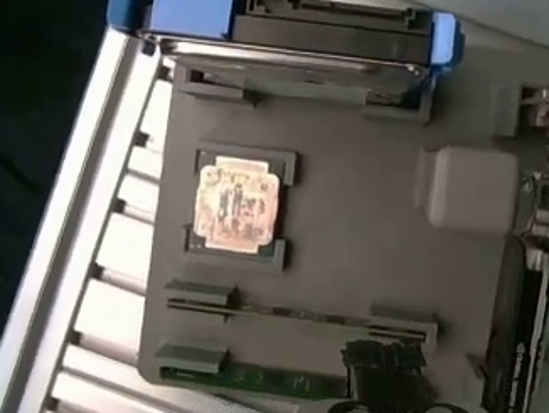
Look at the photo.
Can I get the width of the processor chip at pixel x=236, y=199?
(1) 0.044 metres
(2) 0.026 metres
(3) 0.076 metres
(1) 0.044 metres

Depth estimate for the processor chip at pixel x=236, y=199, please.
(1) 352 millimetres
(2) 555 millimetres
(1) 352 millimetres

